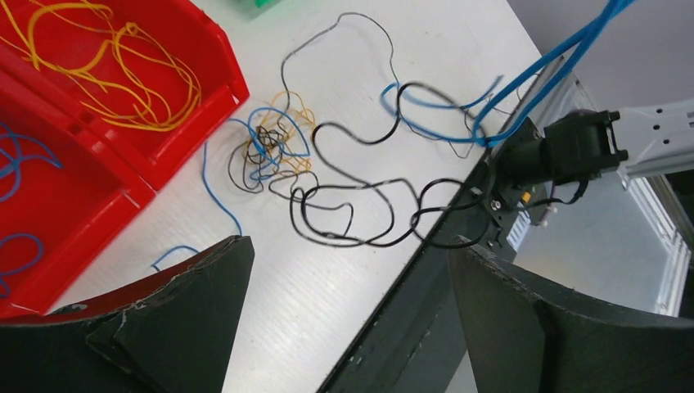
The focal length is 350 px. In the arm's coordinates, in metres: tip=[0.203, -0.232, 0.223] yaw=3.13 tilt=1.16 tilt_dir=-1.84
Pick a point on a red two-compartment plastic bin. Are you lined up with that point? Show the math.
Red two-compartment plastic bin: at (92, 167)
Spot straight below the gripper: (235, 262)
Gap right in the image ≈ -0.114 m
Gap up in the image ≈ 0.064 m
Image right, in the arm's axes = (cos(yaw), sin(yaw)) = (cos(3.13), sin(3.13)) = (-1.000, 0.012)
Image up, in the arm's axes = (-sin(yaw), cos(yaw)) = (-0.012, -1.000)
Move = gap right · image right + gap up · image up = -0.114 · (-1.000, 0.012) + 0.064 · (-0.012, -1.000) = (0.113, -0.065) m
New position = tip + move = (0.203, -0.232) + (0.113, -0.065) = (0.316, -0.297) m
Length of the move = √(0.113² + (-0.065)²) = 0.130 m
Lined up (within 0.02 m)? 0.130 ≥ 0.02, so no
